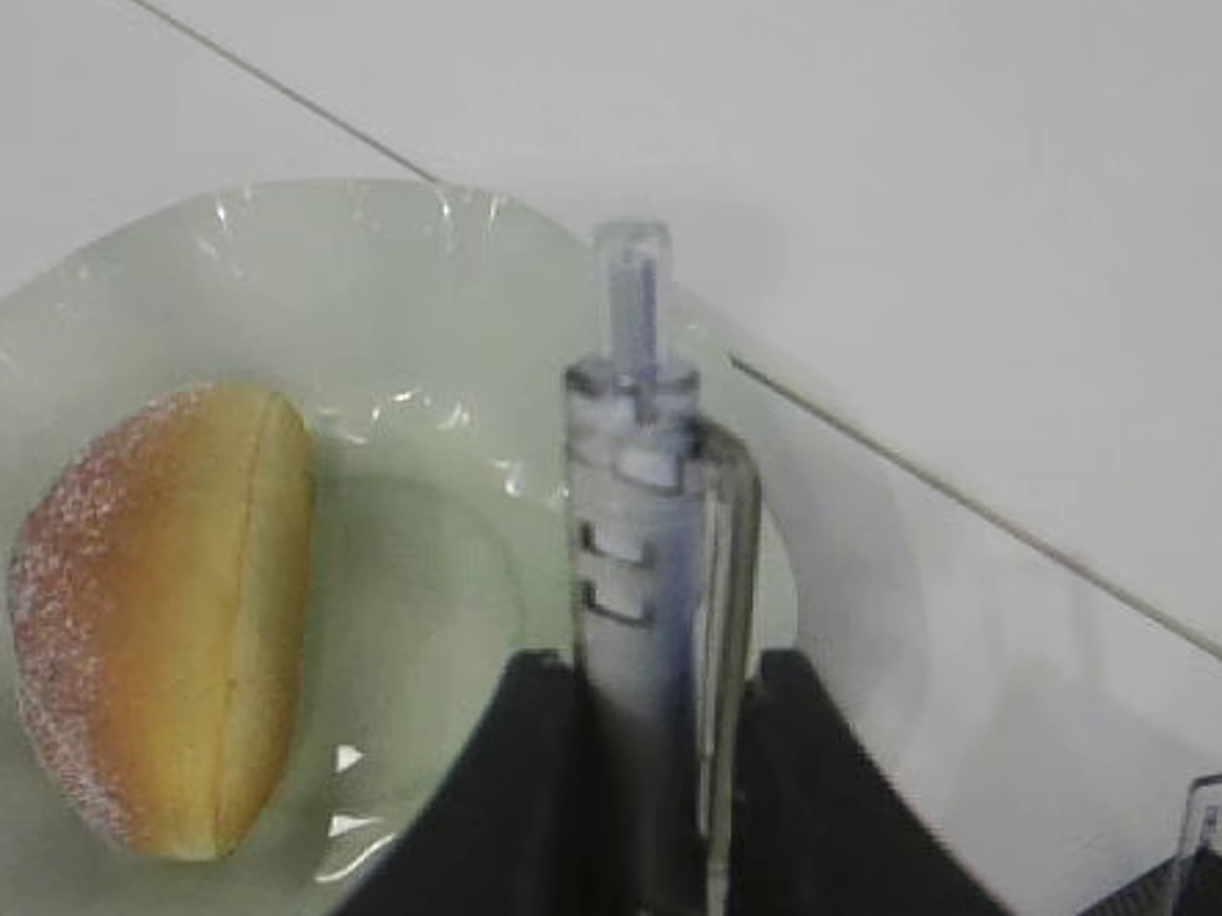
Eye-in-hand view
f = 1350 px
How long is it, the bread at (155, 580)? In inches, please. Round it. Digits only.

4

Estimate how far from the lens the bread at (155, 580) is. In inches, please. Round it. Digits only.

12

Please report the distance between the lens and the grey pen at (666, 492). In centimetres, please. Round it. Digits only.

10

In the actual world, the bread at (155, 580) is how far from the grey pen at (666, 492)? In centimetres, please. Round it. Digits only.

23

